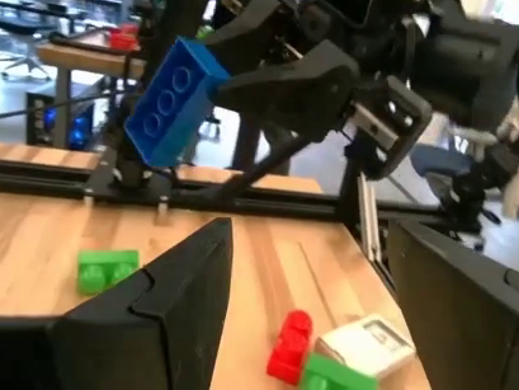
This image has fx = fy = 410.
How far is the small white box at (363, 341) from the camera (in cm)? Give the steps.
Actual size ≈ 7.6 cm
Opposite edges: (338, 329), (407, 362)
Size in the image = √((407 - 338)² + (362 - 329)²) = 76 px
Depth = focal length · actual size / size in the image = 410 · 7.6 / 76 = 41.0 cm
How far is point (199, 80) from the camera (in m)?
0.204
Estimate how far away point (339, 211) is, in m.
0.714
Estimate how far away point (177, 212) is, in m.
0.637
